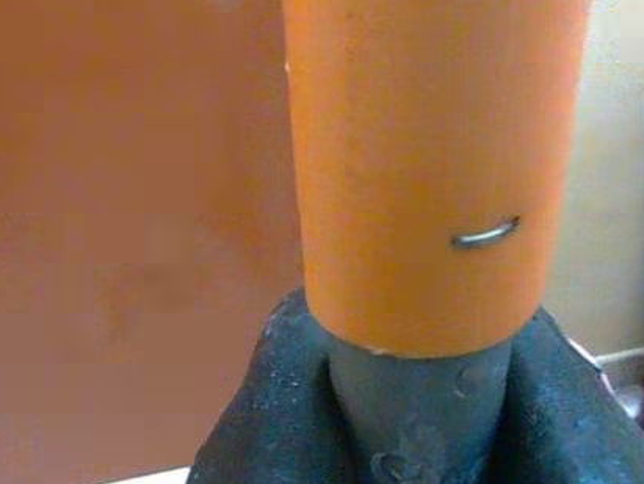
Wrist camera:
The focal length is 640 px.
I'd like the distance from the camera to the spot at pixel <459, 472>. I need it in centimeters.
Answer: 7.0cm.
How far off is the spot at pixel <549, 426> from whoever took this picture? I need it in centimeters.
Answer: 6.3cm.
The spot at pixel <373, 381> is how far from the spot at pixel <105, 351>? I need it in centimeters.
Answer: 82.3cm.
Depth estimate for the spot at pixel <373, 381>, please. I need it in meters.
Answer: 0.064m.
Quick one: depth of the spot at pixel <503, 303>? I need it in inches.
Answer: 2.3in.
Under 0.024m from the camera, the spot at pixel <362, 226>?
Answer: No.
